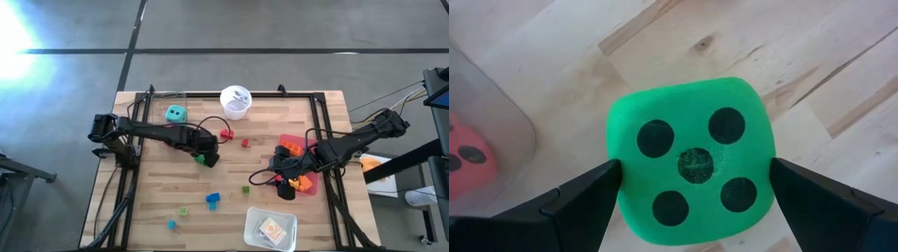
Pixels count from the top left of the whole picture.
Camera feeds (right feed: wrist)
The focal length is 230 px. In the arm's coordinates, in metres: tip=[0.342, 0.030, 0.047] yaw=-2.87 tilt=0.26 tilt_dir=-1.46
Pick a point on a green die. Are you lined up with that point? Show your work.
Green die: at (691, 161)
Where the gripper would land: (696, 167)
Offset right in the picture ≈ -0.003 m
Offset up in the picture ≈ 0.004 m
Picture right, in the arm's axes = (cos(yaw), sin(yaw)) = (cos(-2.87), sin(-2.87)) = (-0.963, -0.268)
Picture up, in the arm's axes = (-sin(yaw), cos(yaw)) = (0.268, -0.963)
Move = offset right × picture right + offset up × picture up = -0.003 × (-0.963, -0.268) + 0.004 × (0.268, -0.963) = (0.004, -0.003) m
Goal = tip + move = (0.342, 0.030) + (0.004, -0.003) = (0.346, 0.027) m
Distance to move = √(0.004² + (-0.003)²) = 0.005 m
Lined up (within 0.02 m)? 0.005 < 0.02, so yes
